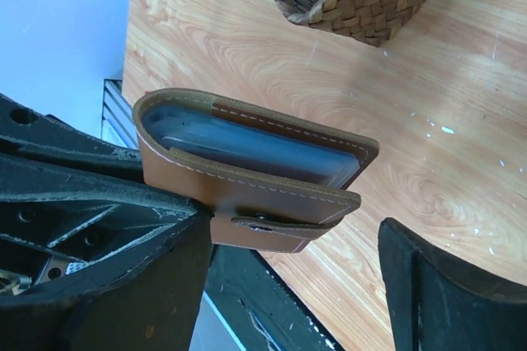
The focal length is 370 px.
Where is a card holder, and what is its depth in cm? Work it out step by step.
Position in the image: (249, 187)
Opposite edges: (139, 146), (357, 209)
Apparent size = sqrt((357 - 139)**2 + (209 - 146)**2) = 227 px
Physical size ~ 7.7 cm
Distance from the camera = focal length * physical size / apparent size = 370 * 7.7 / 227 = 12.6 cm
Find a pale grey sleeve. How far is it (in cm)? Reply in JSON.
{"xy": [241, 144], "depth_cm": 11.9}
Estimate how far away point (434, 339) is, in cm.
8.5
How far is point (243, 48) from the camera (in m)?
0.363
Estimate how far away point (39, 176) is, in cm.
13.8
